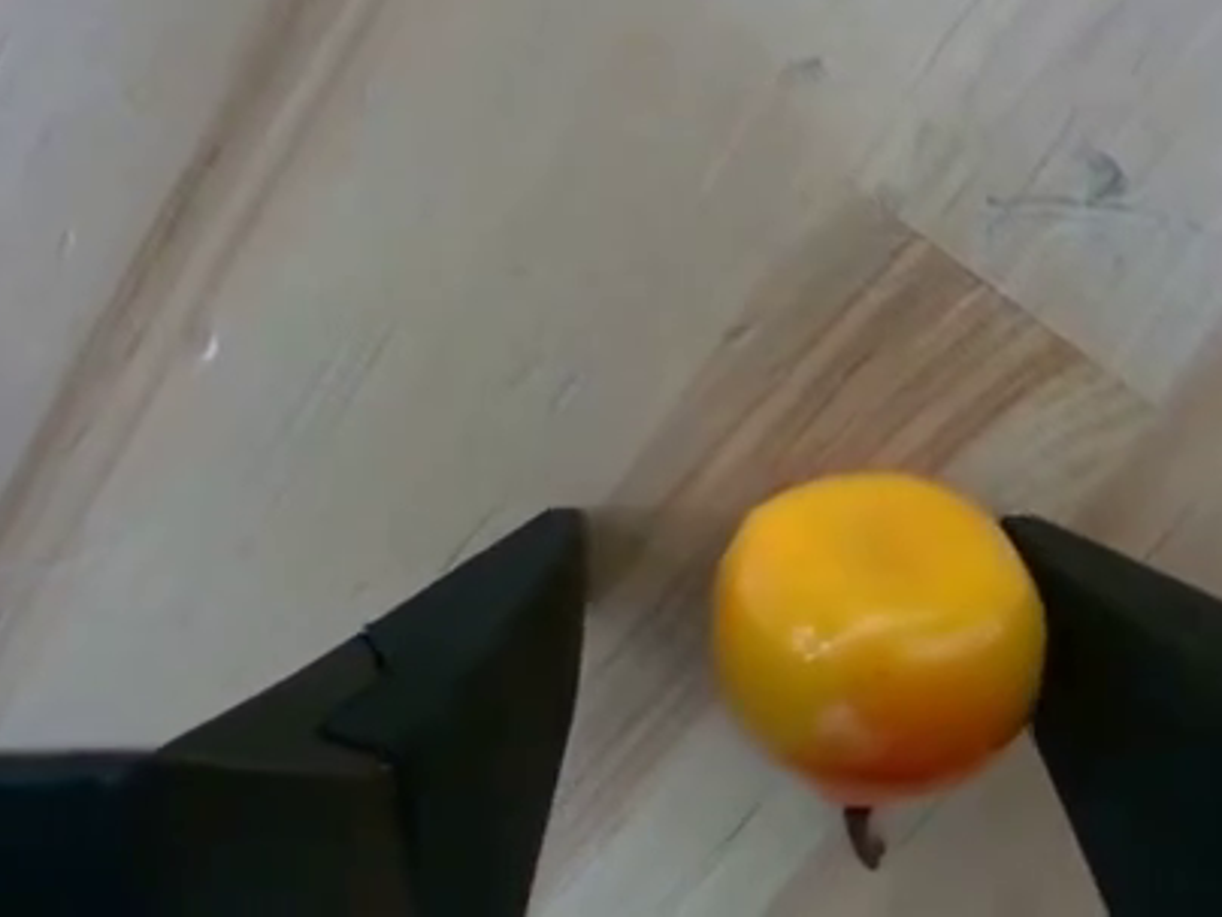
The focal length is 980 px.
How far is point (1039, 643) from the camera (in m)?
0.08
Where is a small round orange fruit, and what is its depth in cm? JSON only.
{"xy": [881, 612], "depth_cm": 7.8}
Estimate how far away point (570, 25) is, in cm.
9.6
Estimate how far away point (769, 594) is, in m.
0.08
